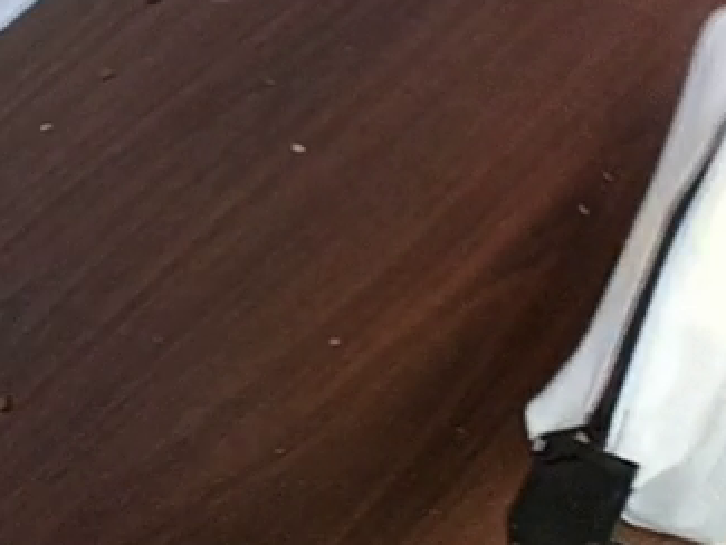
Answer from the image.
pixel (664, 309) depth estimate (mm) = 202
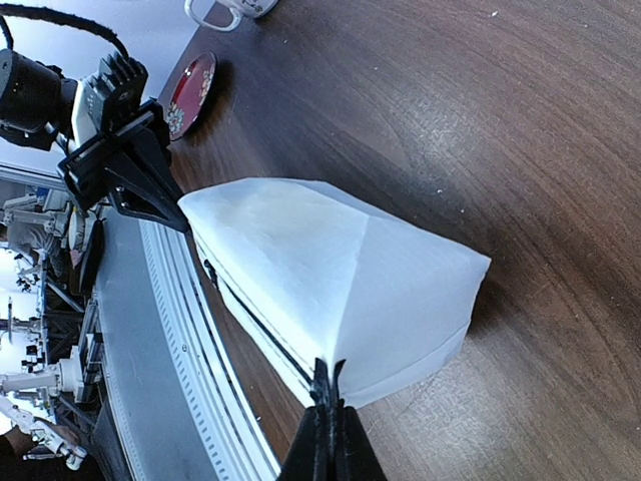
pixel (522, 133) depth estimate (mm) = 185
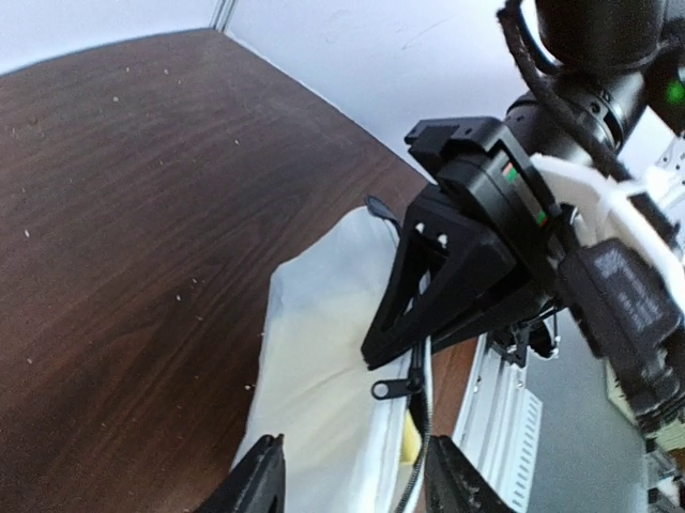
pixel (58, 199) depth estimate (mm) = 249
